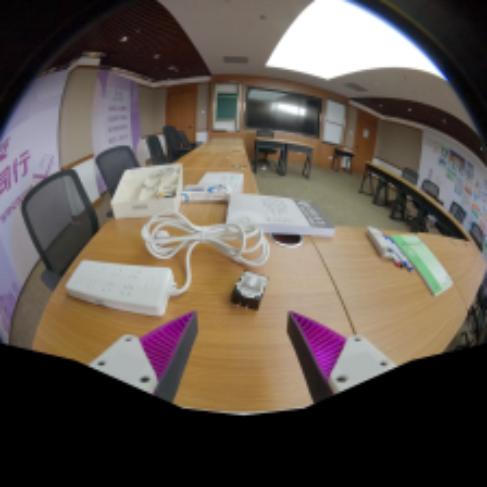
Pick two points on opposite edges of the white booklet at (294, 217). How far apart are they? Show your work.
True size ≈ 28.3 cm
Endpoints: (229, 209), (331, 222)
Size in the image = √((331 - 229)² + (222 - 209)²) = 103 px
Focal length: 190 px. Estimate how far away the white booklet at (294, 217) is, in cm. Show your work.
Distance from the camera = focal length · true size / size in the image = 190 · 28.3 / 103 = 52.2 cm
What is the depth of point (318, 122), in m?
4.48
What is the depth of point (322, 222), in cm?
48.1
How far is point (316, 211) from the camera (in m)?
0.54
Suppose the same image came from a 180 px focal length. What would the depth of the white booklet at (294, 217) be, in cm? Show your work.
Distance from the camera = focal length · true size / size in the image = 180 · 28.3 / 103 = 49.5 cm
